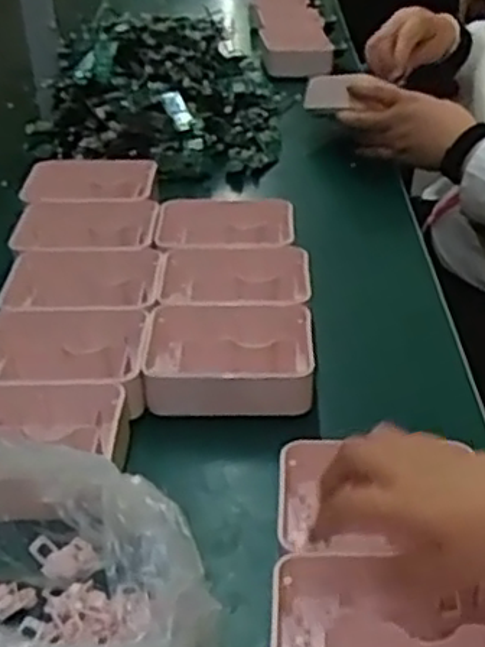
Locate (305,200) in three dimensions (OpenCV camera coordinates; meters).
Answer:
(0.068, -0.131, 0.932)

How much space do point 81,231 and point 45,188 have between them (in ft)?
0.28

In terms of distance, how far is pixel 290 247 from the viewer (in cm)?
77.5

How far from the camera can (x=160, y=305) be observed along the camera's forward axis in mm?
696

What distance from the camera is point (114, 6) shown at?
4.760 feet

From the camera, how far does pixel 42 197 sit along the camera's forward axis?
2.752 ft

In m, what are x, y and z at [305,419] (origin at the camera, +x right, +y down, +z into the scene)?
(0.047, 0.073, 0.647)

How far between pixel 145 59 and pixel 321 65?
1.043 ft

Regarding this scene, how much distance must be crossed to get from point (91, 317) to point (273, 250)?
17.9 centimetres

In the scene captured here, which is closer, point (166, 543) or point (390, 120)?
point (166, 543)

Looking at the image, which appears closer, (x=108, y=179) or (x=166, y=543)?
(x=166, y=543)

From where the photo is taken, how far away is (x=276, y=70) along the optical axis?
123.8 centimetres

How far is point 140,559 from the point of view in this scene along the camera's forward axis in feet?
1.52

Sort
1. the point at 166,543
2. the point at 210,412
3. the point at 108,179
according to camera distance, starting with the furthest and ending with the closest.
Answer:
the point at 108,179 > the point at 210,412 > the point at 166,543

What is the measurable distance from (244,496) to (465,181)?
502 mm

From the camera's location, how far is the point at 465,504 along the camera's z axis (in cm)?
40.7

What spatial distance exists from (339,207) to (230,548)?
1.600ft

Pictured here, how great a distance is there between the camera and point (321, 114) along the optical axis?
3.387ft

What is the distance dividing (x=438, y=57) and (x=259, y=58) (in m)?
0.30

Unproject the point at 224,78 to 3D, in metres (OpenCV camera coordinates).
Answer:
(-0.021, -0.302, 1.104)

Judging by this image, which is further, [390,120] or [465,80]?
[465,80]

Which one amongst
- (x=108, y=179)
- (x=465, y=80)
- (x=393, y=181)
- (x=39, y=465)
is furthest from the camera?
(x=465, y=80)

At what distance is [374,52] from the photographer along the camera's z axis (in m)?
1.08
